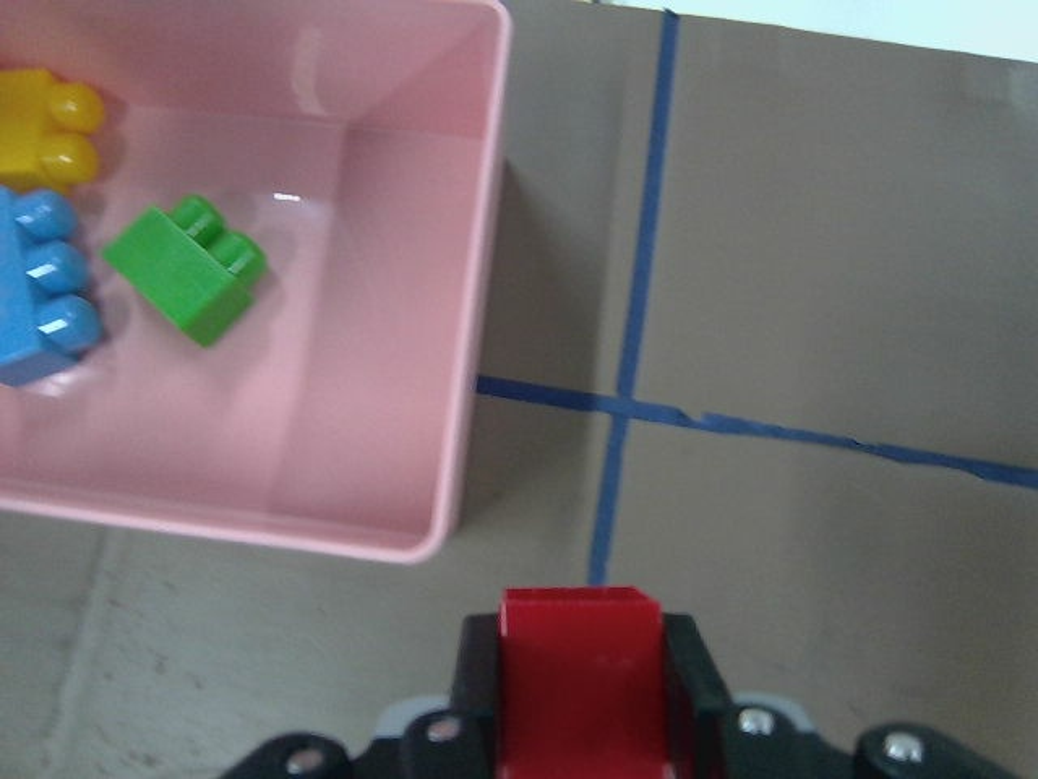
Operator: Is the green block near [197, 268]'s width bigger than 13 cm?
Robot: no
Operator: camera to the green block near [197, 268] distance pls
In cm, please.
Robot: 38.4
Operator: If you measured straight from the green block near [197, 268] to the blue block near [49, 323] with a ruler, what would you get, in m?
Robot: 0.080
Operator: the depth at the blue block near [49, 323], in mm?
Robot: 382
